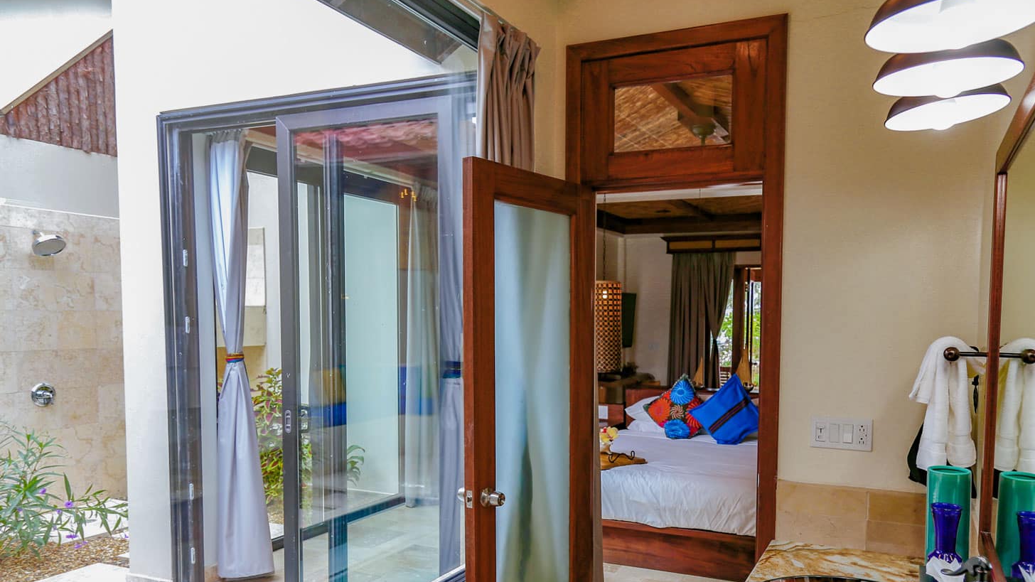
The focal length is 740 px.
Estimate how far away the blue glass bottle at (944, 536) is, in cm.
164.0
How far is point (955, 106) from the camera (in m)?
1.713
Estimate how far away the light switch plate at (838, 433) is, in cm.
276.8
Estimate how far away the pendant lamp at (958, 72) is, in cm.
144.2
